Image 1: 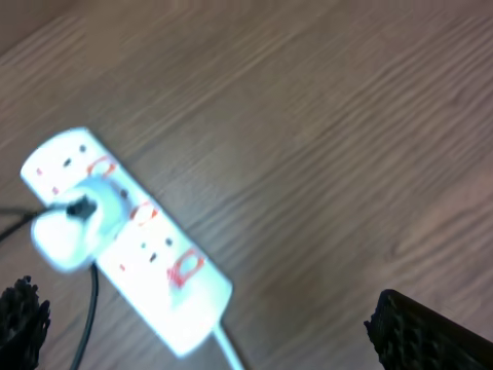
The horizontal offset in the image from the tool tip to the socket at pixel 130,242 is 0.067 metres left.
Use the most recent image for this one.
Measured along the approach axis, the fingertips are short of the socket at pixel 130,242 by 0.148 metres.
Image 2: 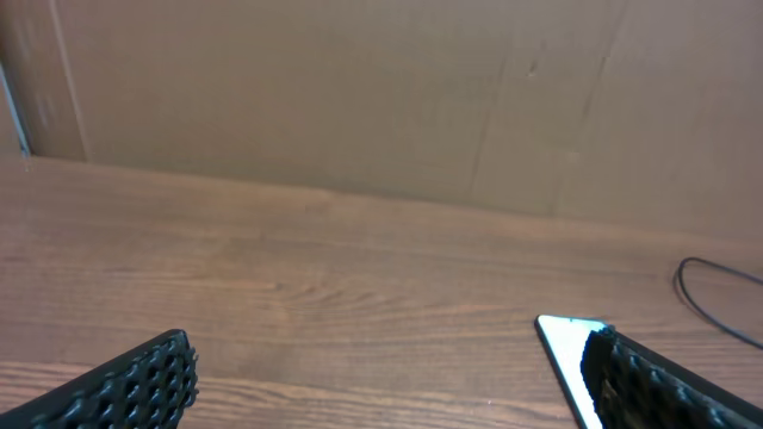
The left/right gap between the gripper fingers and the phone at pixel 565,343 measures 0.175 metres right.
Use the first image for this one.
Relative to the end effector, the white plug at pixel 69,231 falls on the left.
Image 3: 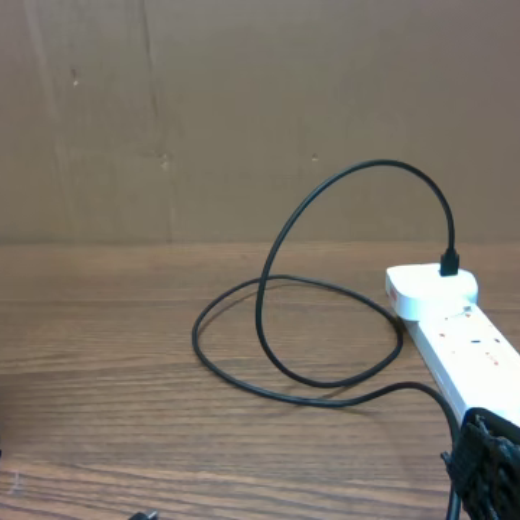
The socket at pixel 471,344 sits 0.329 metres from the gripper's fingertips.
